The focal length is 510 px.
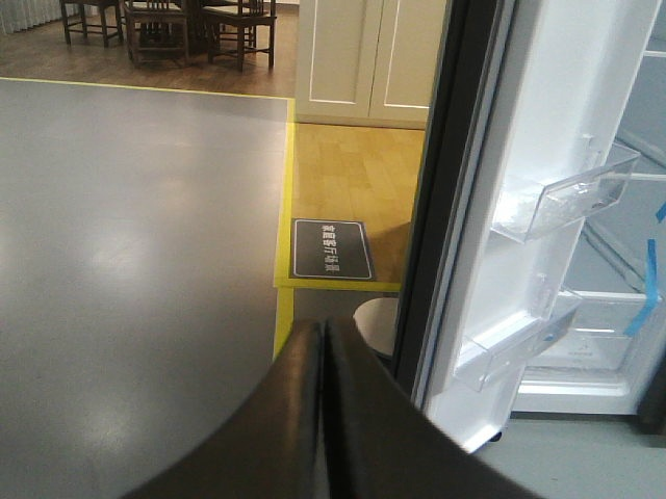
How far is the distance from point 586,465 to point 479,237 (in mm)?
834

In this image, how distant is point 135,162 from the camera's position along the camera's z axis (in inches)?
103.11

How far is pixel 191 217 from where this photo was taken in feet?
7.028

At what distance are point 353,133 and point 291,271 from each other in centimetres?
167.6

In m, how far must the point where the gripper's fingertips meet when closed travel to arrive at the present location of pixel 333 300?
1.587

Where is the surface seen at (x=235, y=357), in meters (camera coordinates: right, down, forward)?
(-0.235, 0.360, 1.438)

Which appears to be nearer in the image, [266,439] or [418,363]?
[266,439]

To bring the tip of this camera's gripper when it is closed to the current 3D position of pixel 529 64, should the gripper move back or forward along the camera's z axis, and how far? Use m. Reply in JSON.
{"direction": "forward", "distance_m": 0.481}

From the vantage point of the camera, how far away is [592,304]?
3.972 ft

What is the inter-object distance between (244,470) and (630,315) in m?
1.390

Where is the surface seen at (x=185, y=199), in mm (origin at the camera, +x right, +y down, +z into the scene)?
(-597, -131, 2289)

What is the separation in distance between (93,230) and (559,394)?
1686 mm

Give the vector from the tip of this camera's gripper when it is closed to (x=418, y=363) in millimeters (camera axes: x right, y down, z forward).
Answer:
(159, 187, 709)

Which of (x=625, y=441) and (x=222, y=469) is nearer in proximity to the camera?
(x=222, y=469)

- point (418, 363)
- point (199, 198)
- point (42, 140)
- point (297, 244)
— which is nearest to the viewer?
point (418, 363)

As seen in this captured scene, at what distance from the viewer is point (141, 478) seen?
43.28 inches

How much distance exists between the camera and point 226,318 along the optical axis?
1585 mm

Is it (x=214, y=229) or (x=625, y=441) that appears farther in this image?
(x=214, y=229)

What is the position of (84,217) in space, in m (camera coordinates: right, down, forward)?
(-0.947, -0.043, 2.083)

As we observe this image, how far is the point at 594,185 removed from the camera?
2.585 ft

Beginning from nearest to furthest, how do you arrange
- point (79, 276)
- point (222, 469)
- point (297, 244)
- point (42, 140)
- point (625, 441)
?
point (222, 469) → point (625, 441) → point (79, 276) → point (297, 244) → point (42, 140)

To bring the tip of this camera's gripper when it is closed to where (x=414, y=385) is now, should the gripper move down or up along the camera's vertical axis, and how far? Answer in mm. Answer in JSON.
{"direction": "down", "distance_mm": 228}

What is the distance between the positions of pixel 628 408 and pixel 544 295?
0.578m

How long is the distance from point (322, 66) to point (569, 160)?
9.147 ft

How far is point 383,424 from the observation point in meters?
0.075

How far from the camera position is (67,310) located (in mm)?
1572

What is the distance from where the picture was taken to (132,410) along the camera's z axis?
4.128 feet
